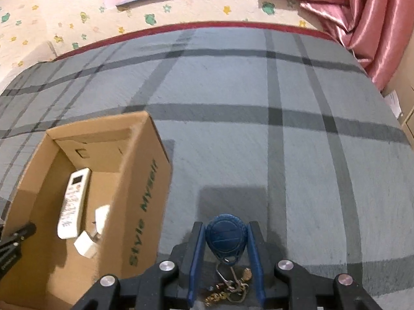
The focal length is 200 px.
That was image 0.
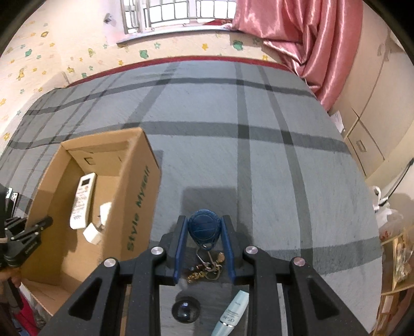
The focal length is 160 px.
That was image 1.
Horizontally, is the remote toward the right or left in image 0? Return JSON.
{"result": "left"}
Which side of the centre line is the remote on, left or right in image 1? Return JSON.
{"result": "left"}
